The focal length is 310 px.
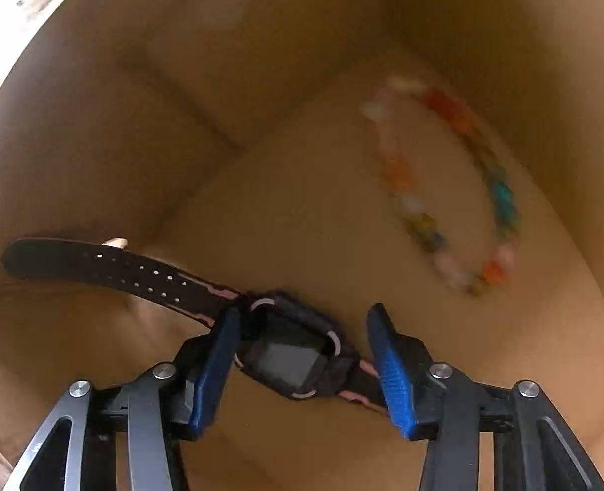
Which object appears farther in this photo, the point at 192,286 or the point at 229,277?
the point at 229,277

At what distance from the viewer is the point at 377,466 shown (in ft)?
0.448

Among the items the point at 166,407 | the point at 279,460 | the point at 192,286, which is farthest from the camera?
the point at 279,460

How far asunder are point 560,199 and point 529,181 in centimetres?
2.1

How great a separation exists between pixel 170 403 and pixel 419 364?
0.069m

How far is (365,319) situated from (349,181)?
0.069 meters

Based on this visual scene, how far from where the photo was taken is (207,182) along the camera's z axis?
0.163 meters

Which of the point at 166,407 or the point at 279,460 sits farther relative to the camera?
the point at 279,460

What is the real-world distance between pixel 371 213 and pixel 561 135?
0.104 m

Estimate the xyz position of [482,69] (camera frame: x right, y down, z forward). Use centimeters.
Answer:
(8.7, -8.5, 11.1)

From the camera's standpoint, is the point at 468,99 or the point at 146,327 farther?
the point at 146,327

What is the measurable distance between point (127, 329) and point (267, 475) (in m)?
0.124

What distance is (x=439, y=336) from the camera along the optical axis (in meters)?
0.136

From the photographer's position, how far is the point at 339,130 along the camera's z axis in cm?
15.3

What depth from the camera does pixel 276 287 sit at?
15.4 centimetres

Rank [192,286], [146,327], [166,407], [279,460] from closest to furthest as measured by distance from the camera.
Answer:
[166,407], [192,286], [279,460], [146,327]

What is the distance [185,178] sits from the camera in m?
0.146

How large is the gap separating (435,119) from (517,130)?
0.045 metres

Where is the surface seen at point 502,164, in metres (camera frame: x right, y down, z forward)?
(0.105, -0.042, 0.132)

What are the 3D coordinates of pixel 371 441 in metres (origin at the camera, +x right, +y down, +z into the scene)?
(0.037, 0.107, 0.139)

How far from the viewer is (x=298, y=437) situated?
14.8 cm

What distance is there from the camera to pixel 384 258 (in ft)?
0.474

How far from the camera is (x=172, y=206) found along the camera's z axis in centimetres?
15.9
